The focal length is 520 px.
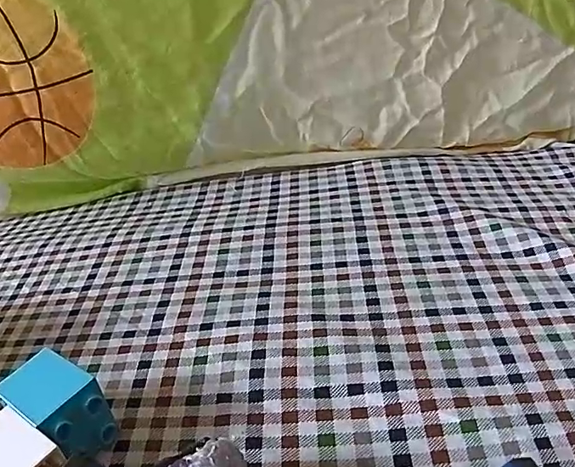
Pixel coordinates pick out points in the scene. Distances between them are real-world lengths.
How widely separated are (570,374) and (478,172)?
0.205 metres

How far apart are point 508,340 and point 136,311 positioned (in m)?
0.189

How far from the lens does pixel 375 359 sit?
21.4 cm

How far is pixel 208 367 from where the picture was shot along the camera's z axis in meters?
0.225

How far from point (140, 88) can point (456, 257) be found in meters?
0.241

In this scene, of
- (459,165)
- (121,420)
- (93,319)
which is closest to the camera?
(121,420)

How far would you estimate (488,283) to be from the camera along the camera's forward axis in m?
0.256

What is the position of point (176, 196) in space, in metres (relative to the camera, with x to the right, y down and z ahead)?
(-0.087, -0.030, 0.403)

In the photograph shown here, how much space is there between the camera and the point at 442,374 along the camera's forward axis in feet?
0.666

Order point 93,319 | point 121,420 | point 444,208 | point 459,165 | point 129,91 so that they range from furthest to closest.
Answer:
point 459,165, point 129,91, point 444,208, point 93,319, point 121,420

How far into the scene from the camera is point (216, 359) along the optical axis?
0.746 feet

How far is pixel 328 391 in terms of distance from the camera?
20.3 cm

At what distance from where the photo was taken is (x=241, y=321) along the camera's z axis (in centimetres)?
24.9

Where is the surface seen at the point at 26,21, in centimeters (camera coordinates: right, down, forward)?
(-18.2, -15.7, 31.6)

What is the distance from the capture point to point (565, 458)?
0.156 m

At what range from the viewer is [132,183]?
402 mm

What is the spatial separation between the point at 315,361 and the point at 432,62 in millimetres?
254

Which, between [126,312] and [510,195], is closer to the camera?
[126,312]

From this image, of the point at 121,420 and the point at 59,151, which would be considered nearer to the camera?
the point at 121,420

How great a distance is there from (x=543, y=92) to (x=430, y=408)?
30.7cm

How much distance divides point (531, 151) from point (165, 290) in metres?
0.308

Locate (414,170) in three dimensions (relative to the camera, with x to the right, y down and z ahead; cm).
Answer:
(9.3, -4.8, 37.8)

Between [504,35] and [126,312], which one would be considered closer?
[126,312]
